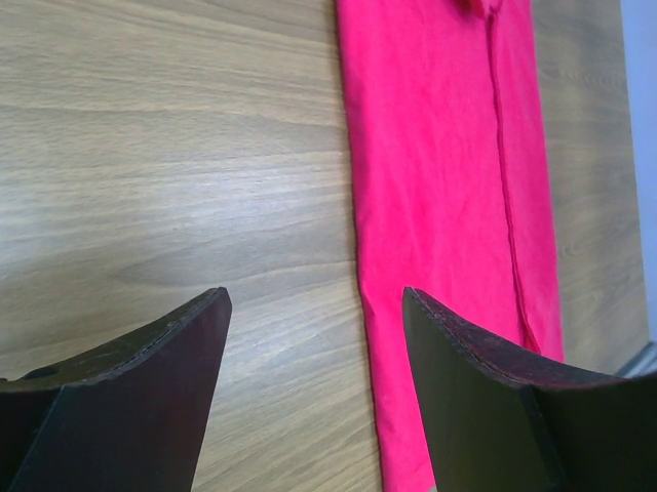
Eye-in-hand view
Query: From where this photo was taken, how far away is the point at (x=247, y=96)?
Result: 9.2 inches
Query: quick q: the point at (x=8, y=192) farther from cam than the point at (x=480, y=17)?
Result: nope
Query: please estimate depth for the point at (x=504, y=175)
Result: 15.0 inches
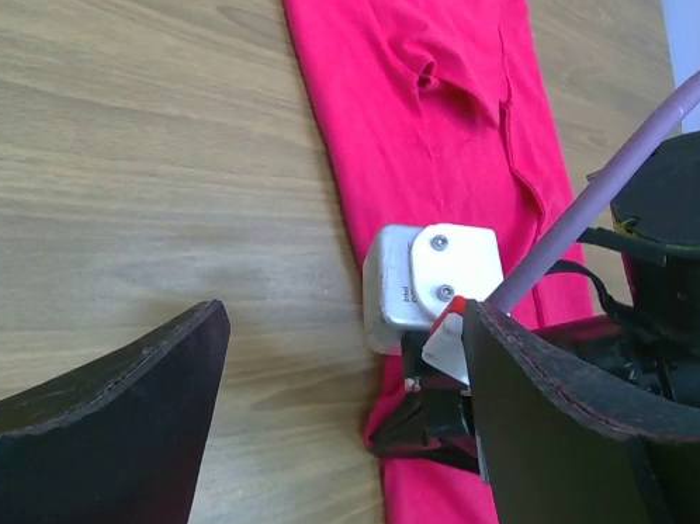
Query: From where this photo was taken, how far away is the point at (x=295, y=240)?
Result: 12.2 inches
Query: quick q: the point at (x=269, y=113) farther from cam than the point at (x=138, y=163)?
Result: yep
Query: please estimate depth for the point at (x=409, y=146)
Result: 14.5 inches
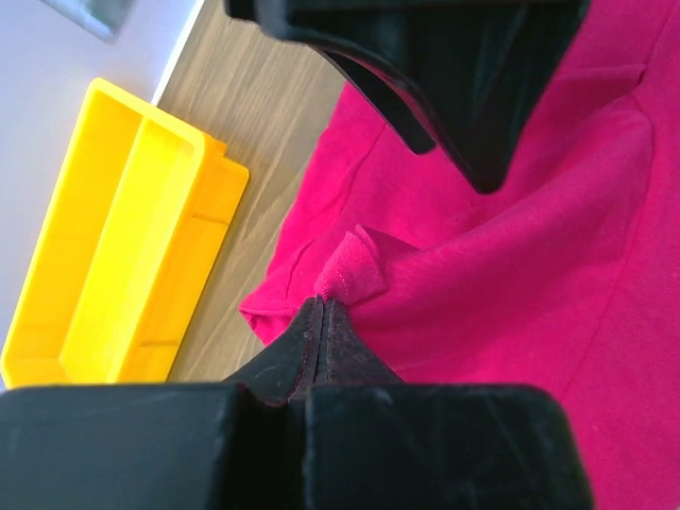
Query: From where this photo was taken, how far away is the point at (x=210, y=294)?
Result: 15.0 inches
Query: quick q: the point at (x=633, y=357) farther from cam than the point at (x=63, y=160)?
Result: nope
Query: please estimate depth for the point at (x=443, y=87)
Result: 5.5 inches
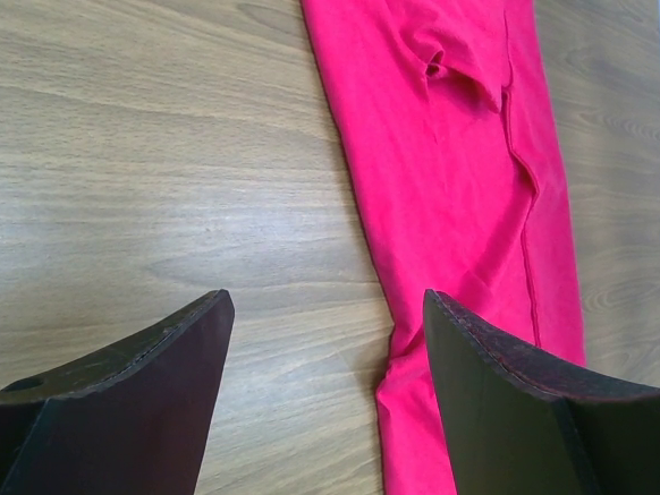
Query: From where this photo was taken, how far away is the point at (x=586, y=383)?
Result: 2.7 inches
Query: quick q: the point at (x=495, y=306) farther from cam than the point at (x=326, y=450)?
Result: yep
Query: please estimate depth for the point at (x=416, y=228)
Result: 12.3 inches
